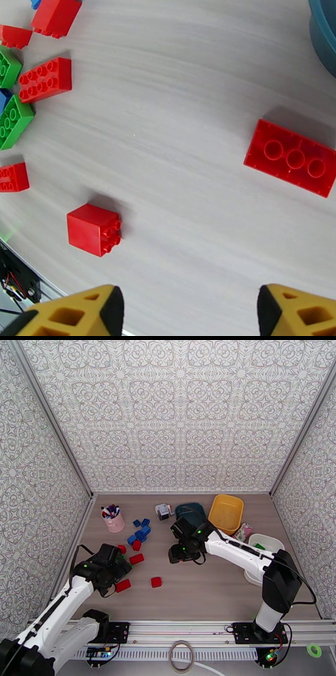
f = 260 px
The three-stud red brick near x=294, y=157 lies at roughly 15 cm from the camera.
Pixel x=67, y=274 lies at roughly 28 cm from the camera.
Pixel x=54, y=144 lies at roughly 24 cm from the camera.
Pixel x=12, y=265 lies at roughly 32 cm from the camera.
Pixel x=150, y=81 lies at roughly 19 cm from the camera.
